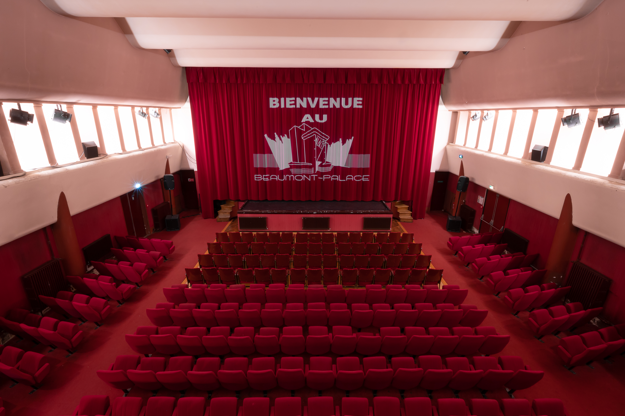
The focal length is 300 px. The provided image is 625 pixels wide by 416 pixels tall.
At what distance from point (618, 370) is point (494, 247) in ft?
14.8

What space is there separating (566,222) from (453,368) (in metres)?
5.65

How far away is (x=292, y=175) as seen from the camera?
14.1 metres

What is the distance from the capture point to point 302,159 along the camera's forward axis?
13.9 meters

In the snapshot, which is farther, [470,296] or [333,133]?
[333,133]

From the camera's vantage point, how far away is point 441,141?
14.7 metres

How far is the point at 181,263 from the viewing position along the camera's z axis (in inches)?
404

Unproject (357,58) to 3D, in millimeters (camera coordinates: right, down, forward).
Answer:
(1614, -5351, 11197)

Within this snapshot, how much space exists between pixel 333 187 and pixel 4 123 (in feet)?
35.5

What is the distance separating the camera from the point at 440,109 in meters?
14.2

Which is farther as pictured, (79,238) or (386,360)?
(79,238)

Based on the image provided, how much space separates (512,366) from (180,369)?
5932mm

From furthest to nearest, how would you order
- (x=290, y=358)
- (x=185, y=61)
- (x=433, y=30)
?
1. (x=185, y=61)
2. (x=433, y=30)
3. (x=290, y=358)

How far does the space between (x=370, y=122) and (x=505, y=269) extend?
25.9 feet

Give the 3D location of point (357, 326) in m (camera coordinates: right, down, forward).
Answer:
(0.98, 2.62, 6.51)

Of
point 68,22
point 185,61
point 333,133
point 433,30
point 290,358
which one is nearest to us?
point 290,358

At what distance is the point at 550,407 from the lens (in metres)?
4.34

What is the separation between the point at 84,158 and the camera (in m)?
9.47

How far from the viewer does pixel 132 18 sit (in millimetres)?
7965

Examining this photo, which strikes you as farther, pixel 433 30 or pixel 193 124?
pixel 193 124

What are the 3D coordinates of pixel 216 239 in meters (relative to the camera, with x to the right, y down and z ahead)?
(-3.66, 1.22, 11.46)

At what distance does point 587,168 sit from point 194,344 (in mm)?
10609

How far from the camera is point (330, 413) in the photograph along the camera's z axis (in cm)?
431
